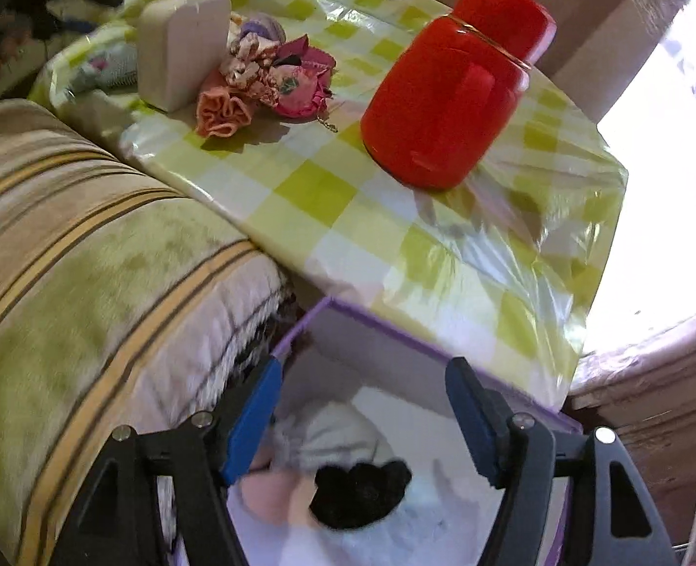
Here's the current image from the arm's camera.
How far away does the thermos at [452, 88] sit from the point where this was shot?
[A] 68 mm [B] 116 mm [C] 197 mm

[C] 197 mm

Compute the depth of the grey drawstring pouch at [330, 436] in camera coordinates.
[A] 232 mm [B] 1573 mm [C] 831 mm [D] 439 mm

[A] 232 mm

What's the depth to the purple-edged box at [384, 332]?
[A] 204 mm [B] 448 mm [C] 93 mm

[A] 204 mm

